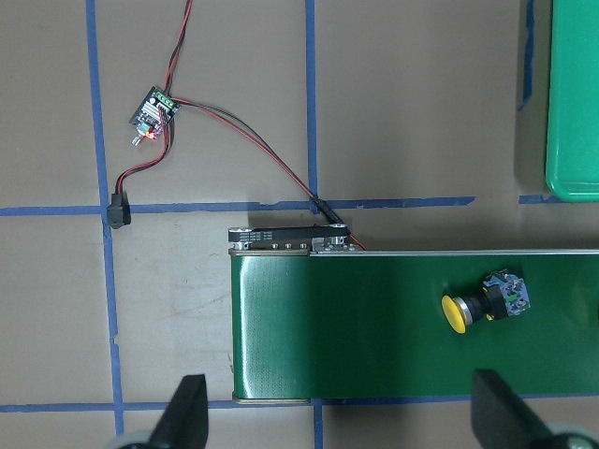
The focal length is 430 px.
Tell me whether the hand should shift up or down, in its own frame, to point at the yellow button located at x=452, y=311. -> down
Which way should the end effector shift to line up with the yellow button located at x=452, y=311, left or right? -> right
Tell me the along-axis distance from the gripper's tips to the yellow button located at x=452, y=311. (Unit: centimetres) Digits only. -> 26.5
